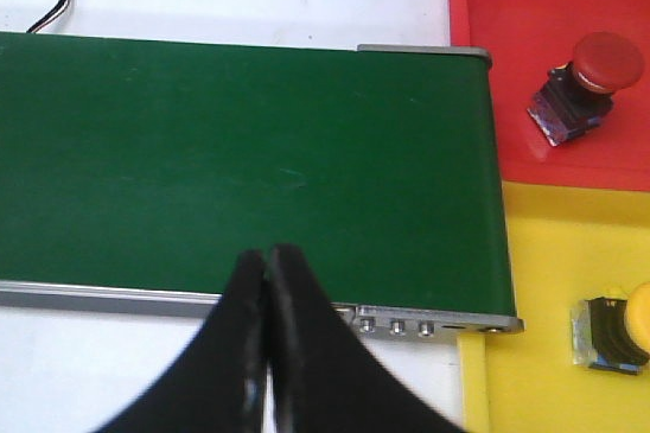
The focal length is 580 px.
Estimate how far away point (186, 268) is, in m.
0.295
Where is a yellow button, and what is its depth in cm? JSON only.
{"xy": [638, 305], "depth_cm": 28.2}
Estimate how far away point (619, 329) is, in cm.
29.9
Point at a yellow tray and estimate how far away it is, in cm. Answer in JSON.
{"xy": [580, 242], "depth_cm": 36.4}
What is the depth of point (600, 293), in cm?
34.9
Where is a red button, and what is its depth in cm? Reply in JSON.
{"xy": [609, 64], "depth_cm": 33.5}
